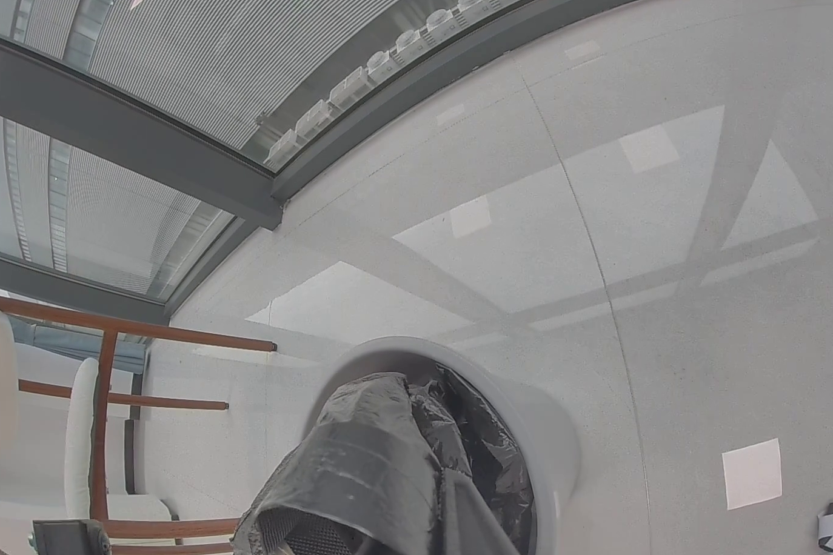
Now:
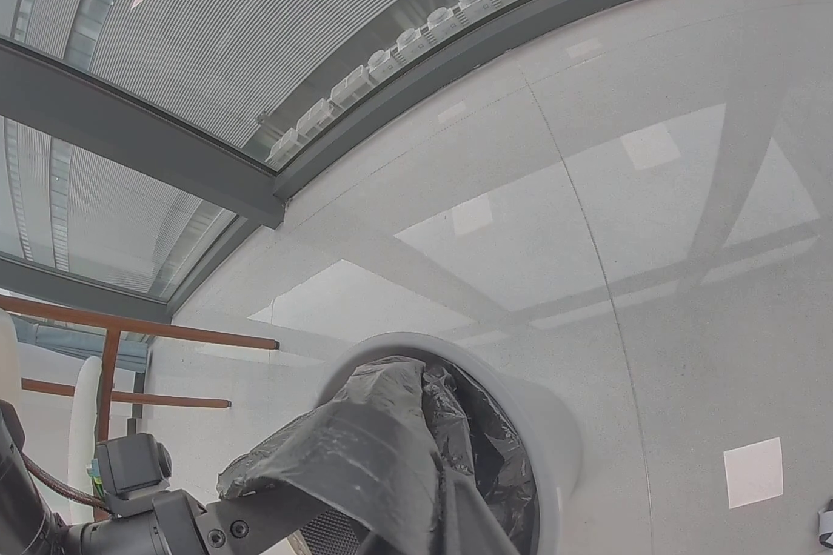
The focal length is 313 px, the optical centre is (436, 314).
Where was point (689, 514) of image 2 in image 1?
[688, 517]
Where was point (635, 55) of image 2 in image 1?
[633, 57]
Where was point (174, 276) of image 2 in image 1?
[172, 277]
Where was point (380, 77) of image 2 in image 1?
[379, 79]
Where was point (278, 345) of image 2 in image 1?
[276, 347]
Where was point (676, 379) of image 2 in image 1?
[674, 382]
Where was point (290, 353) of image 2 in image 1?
[287, 355]
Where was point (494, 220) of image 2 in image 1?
[492, 222]
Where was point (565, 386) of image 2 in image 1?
[563, 388]
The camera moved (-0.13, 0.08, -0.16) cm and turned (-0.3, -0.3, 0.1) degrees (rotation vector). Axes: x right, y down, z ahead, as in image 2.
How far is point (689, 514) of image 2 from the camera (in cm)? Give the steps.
Match in image 1: (688, 517)
Lens distortion: too large to triangulate
Depth ≈ 24.2 cm
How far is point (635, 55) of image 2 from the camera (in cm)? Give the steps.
Match in image 1: (633, 57)
Lens distortion: too large to triangulate
Depth ≈ 37.8 cm
